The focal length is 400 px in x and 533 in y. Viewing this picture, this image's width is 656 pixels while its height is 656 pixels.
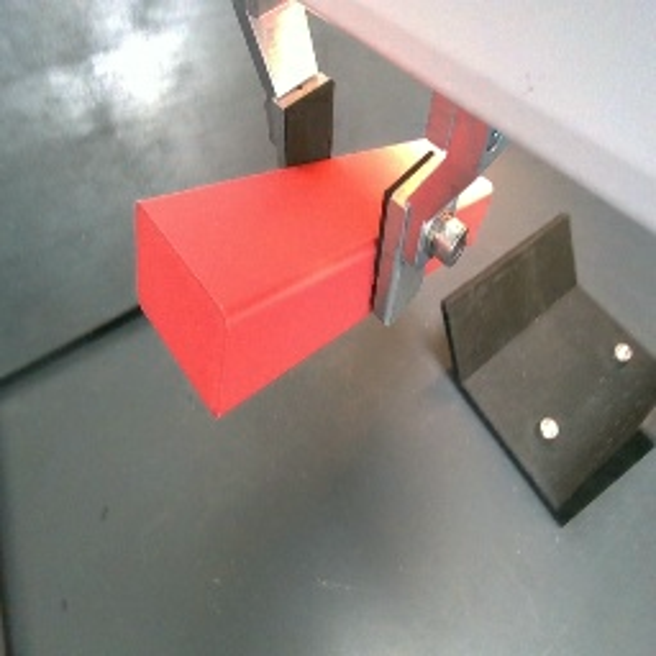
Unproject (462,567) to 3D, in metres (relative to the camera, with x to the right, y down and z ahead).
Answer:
(0.072, 0.090, 0.202)

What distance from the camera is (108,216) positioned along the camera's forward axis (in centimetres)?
25.6

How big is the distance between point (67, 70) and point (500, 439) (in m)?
0.309

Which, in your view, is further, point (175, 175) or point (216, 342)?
point (175, 175)

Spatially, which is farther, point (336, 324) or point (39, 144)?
point (39, 144)

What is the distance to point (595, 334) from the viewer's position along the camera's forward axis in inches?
10.48

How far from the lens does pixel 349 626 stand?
0.618 ft

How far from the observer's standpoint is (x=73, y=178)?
247 millimetres

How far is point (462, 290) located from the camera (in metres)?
0.241

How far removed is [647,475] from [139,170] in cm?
34.0

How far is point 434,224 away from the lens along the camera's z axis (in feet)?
0.373

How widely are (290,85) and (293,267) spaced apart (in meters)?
0.058

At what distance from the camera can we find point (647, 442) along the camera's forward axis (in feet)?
0.521

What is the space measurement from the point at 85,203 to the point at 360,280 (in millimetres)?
211

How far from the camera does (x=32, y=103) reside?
23.7 centimetres

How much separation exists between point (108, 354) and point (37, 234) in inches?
2.67

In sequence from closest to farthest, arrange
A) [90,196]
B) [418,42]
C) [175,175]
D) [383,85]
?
1. [418,42]
2. [90,196]
3. [175,175]
4. [383,85]

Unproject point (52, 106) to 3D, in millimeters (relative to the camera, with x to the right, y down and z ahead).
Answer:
(-163, -102, 241)

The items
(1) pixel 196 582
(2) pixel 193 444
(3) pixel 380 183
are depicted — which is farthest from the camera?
(2) pixel 193 444

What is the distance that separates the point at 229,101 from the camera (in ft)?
0.935

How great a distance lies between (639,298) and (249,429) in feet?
0.949

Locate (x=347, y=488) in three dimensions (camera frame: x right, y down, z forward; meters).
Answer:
(0.015, 0.065, 0.220)

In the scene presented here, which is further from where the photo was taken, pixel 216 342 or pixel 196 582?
pixel 196 582
